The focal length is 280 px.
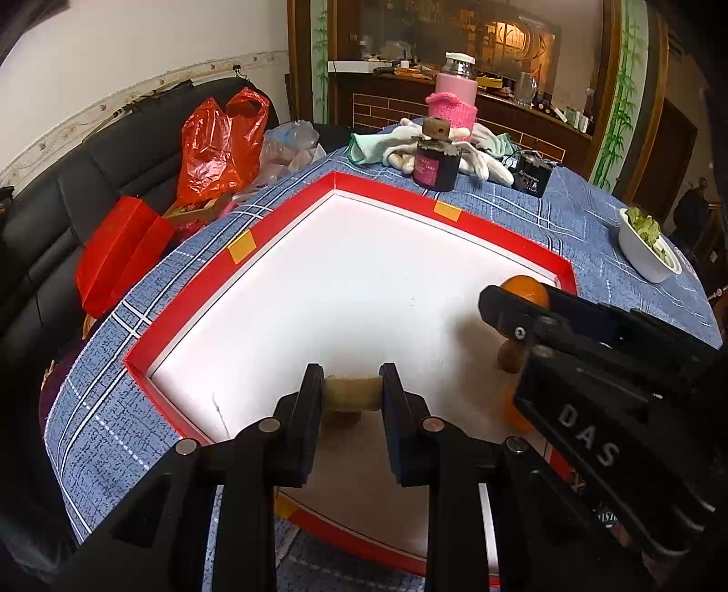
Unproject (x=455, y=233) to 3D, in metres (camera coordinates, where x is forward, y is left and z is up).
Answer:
(0.250, -0.100, 0.062)

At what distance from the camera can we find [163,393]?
0.145 meters

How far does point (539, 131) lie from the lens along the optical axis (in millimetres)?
769

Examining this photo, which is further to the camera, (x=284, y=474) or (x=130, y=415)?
(x=130, y=415)

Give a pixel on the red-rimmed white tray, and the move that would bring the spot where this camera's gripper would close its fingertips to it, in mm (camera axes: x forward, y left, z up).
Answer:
(290, 210), offset (109, 53, 114)

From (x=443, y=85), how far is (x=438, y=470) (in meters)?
0.469

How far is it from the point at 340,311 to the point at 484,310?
0.097 metres

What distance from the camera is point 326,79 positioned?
117.8 centimetres

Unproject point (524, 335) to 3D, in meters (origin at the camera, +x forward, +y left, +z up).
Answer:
(0.092, -0.067, -0.014)

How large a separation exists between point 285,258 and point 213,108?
0.716 metres

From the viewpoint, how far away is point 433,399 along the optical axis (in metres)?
0.151

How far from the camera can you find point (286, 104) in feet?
4.560

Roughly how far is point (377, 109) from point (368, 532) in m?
1.363

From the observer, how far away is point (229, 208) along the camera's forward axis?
661 mm

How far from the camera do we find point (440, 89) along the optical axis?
0.329 meters

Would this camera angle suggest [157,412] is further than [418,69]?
No

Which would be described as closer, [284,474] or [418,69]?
[284,474]

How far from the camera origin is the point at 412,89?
90.3 cm
